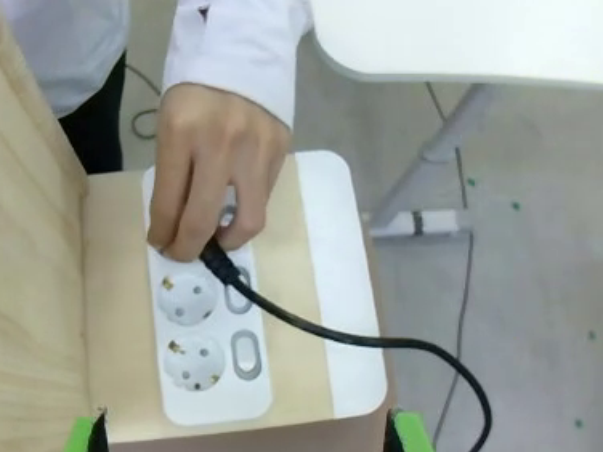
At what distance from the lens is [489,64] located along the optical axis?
1.888 feet

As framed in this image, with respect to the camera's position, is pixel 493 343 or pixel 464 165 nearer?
pixel 493 343

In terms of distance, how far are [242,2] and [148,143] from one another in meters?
1.214

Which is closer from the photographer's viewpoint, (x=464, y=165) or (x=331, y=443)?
(x=331, y=443)

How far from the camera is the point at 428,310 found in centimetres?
141.3

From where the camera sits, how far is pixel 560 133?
1.628m

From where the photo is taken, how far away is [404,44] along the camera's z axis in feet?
1.856

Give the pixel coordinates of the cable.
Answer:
(327, 335)

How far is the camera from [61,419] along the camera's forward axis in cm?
29.5

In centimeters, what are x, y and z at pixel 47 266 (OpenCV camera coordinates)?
(-14.1, 2.1, 30.0)

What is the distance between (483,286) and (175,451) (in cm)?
118.3

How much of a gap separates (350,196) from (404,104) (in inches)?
48.53

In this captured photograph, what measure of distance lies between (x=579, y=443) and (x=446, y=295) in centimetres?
55.2

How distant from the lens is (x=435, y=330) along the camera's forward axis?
4.587ft

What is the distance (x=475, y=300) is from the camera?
4.700 feet

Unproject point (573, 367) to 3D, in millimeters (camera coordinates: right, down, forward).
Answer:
(737, 361, 1408)

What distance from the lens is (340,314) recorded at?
0.406 meters

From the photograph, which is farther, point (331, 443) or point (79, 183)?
point (331, 443)
